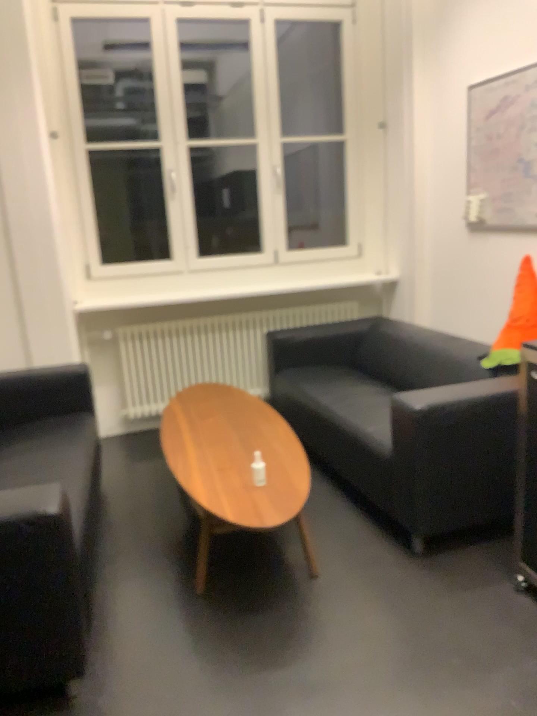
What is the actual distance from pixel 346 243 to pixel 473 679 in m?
3.07

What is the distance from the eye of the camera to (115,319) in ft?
12.6

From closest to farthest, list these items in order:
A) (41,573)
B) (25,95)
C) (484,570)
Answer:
(41,573)
(484,570)
(25,95)

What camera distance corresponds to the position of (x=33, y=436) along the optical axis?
9.18 feet

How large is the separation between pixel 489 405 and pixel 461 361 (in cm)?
68

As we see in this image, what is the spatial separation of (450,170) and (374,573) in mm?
2163

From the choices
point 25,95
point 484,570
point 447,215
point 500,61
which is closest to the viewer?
point 484,570

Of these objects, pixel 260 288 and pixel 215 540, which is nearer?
pixel 215 540

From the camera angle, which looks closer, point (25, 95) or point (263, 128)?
point (25, 95)

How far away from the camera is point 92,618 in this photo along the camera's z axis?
2.07 metres

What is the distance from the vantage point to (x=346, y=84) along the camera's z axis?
13.7 ft

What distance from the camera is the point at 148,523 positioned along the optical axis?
279 cm

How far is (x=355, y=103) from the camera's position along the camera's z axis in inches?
163

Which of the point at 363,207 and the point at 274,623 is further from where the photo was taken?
the point at 363,207

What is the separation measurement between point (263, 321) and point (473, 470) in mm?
2002

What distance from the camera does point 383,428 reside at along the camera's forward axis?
2.60m

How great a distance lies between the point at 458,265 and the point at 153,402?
2.07 metres

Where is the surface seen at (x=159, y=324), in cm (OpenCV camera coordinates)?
(-69, -16, 388)

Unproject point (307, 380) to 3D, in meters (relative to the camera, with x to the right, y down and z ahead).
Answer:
(0.24, 0.18, 3.57)

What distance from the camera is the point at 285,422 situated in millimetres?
3521

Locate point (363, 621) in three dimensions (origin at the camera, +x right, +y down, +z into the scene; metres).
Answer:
(0.33, 0.92, 2.05)

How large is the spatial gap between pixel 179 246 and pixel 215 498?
2.23 m

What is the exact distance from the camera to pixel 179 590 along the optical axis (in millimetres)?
2281
